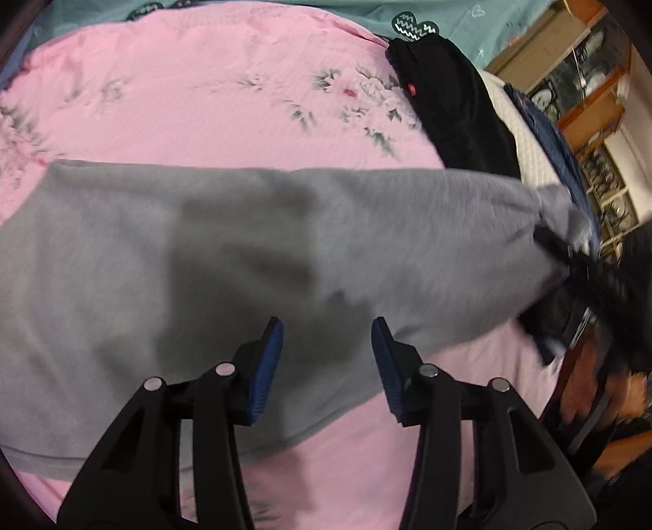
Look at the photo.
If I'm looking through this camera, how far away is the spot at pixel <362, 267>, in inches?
6.9
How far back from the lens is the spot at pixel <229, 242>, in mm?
152
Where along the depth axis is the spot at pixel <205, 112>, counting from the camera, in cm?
19.2
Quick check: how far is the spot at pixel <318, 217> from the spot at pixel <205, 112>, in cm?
16.1
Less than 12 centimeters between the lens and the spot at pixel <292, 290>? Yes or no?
no
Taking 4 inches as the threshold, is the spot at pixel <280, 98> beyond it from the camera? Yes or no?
yes
